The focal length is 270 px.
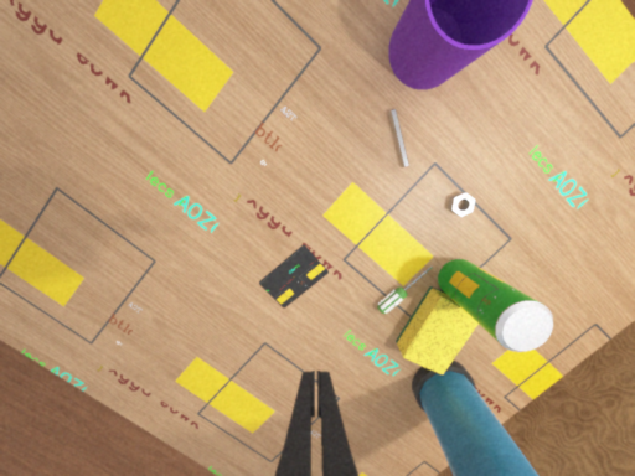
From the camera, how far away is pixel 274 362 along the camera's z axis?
0.41 metres

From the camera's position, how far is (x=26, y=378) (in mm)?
1453

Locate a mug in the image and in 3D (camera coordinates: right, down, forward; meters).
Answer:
(461, 21), at (0.158, -0.237, 0.296)

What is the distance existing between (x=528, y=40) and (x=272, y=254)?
1.313 feet

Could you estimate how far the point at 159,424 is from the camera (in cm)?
43.8

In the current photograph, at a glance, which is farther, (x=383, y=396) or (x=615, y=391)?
(x=615, y=391)

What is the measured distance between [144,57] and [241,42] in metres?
0.12

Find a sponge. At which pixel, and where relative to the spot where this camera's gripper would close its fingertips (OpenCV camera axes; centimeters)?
(435, 331), offset (15.7, 6.0, 23.1)

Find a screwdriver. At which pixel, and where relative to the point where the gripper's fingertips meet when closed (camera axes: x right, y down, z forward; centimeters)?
[396, 296], offset (10.8, 1.7, 24.2)

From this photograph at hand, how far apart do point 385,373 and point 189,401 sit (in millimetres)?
311

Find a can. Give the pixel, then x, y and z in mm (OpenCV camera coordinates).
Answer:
(496,305), at (172, 65, 260)

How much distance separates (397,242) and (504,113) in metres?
0.20

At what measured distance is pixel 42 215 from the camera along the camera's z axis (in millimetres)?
358

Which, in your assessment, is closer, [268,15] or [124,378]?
[268,15]

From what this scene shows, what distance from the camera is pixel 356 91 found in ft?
1.06

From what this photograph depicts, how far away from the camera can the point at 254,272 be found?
377 mm

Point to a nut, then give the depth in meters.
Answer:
(466, 205), 0.349 meters

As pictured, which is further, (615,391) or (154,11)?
(615,391)

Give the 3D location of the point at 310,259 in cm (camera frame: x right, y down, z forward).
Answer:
(-0.9, 3.0, 37.2)

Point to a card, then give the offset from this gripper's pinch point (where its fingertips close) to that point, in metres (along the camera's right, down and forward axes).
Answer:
[293,277], offset (-0.033, -0.009, 0.253)

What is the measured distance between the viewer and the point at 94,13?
305 mm

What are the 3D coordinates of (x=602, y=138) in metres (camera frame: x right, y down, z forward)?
(0.354, -0.124, 0.336)

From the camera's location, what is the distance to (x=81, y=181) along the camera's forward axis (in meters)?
0.35
